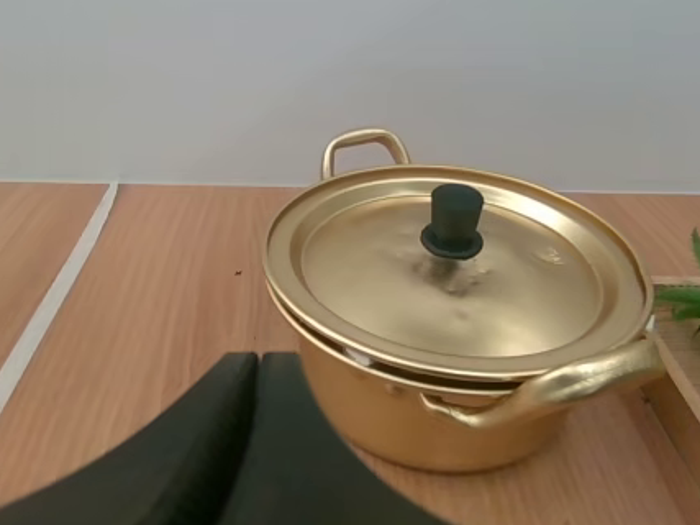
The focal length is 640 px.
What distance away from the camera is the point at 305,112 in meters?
0.463

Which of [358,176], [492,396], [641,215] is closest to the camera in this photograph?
[492,396]

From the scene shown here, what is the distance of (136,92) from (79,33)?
0.055 metres

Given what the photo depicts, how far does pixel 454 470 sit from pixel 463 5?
0.991ft

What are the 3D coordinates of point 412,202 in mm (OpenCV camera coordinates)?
(33, -32, 339)

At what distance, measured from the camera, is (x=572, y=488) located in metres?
0.280

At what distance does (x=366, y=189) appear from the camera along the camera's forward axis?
343mm

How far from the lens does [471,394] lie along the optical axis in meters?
0.224

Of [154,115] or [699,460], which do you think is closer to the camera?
[699,460]

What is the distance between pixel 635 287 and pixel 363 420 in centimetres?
12.9

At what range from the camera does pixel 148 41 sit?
1.406ft

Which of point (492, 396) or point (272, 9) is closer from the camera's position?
point (492, 396)

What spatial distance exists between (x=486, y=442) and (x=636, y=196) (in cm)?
32.6

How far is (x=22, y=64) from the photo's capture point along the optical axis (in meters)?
0.434

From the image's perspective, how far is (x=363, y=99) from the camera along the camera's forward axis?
18.08 inches

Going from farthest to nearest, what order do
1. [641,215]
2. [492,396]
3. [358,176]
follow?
[641,215], [358,176], [492,396]

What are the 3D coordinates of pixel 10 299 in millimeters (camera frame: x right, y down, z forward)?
(-200, 22, 369)

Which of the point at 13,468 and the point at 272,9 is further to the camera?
the point at 272,9

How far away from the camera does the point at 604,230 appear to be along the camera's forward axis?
31.5 cm

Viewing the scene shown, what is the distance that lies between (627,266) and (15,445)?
0.940 ft

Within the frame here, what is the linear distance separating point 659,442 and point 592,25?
0.281 metres

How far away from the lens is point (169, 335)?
35.0 centimetres

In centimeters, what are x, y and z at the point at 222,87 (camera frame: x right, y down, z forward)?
(-9.3, -12.7, 45.0)
